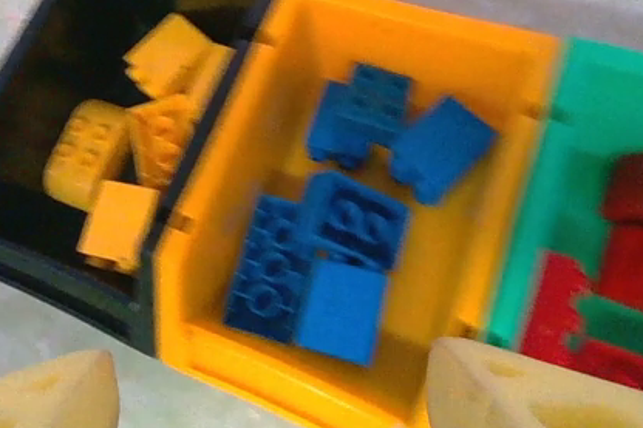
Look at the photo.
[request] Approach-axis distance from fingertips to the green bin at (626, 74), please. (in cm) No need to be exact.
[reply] 15cm in the pointing direction.
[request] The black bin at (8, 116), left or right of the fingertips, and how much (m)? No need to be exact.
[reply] Roughly 0.13m to the left for the black bin at (8, 116).
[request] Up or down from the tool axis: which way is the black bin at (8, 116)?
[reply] In the tool frame, the vertical direction toward the black bin at (8, 116) is down.
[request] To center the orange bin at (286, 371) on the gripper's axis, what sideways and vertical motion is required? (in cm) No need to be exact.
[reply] To center the orange bin at (286, 371) on the tool axis, the gripper moves 1cm to the right and 12cm down.
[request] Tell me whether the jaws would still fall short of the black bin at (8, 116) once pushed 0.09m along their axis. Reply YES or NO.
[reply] YES
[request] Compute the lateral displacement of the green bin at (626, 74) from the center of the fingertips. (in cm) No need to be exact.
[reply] About 14cm to the right, I think.
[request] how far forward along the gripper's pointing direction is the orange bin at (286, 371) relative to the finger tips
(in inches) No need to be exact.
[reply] Roughly 4in.
